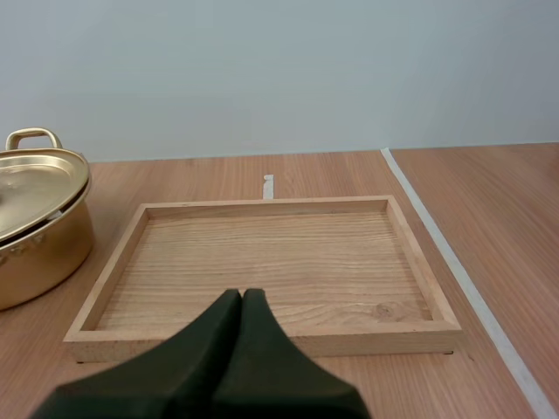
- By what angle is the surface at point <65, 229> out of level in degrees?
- 71 deg
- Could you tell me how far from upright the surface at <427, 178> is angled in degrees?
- 90 deg
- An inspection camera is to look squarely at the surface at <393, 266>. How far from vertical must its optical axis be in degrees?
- 1 deg
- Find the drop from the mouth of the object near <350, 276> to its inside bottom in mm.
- 16 millimetres
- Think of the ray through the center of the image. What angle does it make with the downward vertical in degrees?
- 54 deg
